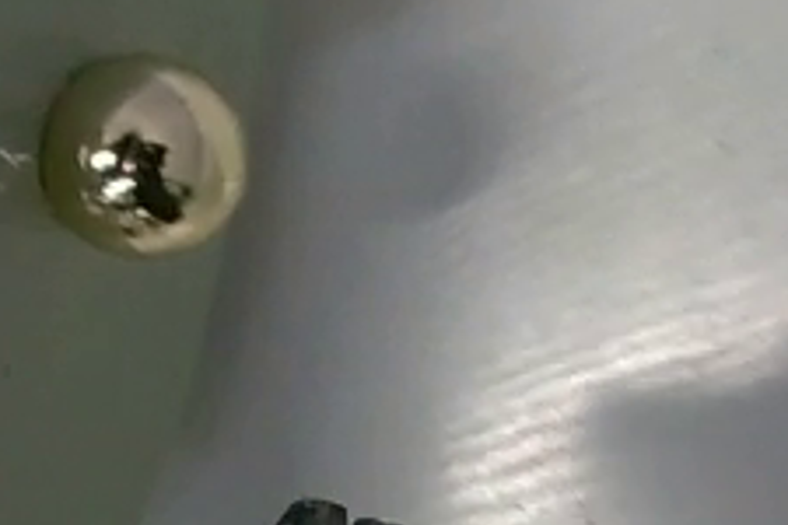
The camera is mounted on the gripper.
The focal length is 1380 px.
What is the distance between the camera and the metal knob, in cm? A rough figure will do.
15 centimeters.

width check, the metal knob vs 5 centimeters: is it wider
Nope.

